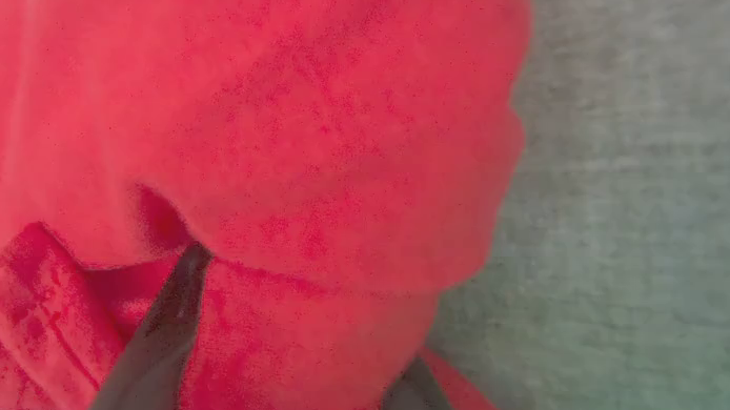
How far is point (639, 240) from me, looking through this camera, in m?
0.086 meters.
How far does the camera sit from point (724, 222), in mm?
80 millimeters.
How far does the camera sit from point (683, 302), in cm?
8.5 centimeters.
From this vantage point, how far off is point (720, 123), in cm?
7.8 centimeters.
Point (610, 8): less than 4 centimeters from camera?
No.
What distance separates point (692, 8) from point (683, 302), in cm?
4.0 centimeters.
